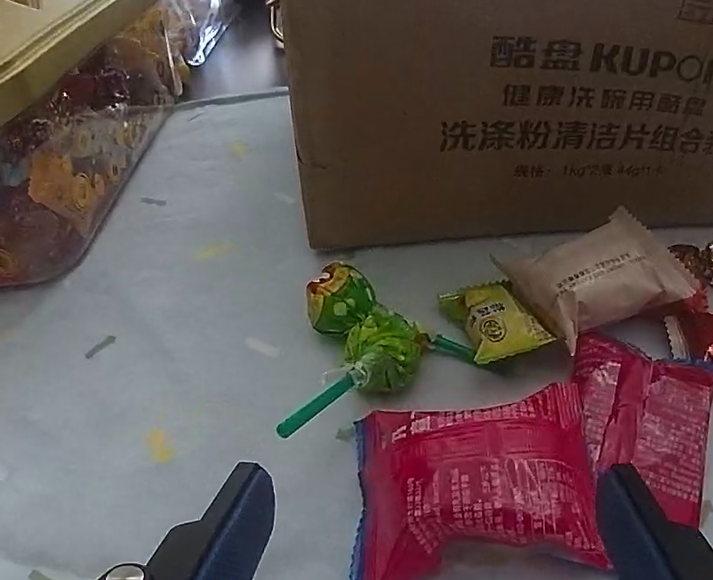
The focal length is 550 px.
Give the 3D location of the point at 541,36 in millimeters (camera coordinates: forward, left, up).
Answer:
(164, -60, 87)

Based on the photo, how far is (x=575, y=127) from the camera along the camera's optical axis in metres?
0.191

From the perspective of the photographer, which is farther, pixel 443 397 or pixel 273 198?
pixel 273 198

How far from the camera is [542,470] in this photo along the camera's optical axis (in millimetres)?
122

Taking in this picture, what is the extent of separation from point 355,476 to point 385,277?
0.284 feet

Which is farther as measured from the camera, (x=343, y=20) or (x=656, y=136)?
(x=656, y=136)

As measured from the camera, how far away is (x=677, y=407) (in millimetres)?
147

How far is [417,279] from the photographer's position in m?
0.216

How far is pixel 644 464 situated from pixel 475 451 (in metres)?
0.054

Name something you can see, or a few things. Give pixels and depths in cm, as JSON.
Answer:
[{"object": "gold mountain-shaped lid", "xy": [5, 98], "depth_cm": 17.3}, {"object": "yellow-green candy", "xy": [499, 329], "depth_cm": 17.7}, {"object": "open cardboard box", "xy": [548, 62], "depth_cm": 17.1}, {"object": "big pink-red packet", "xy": [481, 498], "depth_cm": 12.0}, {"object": "beige packet", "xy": [596, 276], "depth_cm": 17.5}]

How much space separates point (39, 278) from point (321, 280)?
0.477 feet

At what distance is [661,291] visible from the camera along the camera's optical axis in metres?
0.174

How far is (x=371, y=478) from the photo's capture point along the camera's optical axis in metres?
0.147

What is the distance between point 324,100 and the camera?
0.587 ft

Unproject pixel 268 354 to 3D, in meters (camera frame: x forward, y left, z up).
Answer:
(0.194, 0.032, -0.023)

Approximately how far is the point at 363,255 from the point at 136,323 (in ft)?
0.321

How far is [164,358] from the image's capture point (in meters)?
0.195
